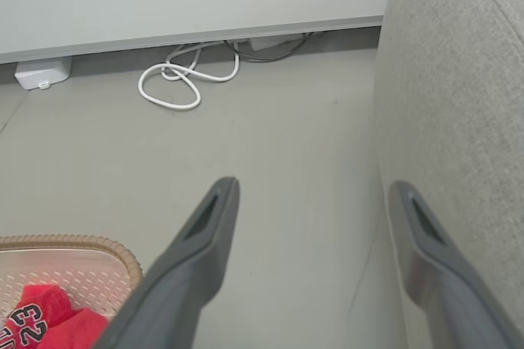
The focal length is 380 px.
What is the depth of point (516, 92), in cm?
16.5
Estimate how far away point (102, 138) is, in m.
0.630
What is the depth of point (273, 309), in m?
0.440
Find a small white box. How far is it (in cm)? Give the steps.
Position in the image: (42, 72)
Edges: (16, 78), (70, 70)
Size in the image = √((70 - 16)² + (78 - 70)²) = 55 px
Actual size ≈ 9.9 cm
Depth = focal length · actual size / size in the image = 380 · 9.9 / 55 = 68.4 cm
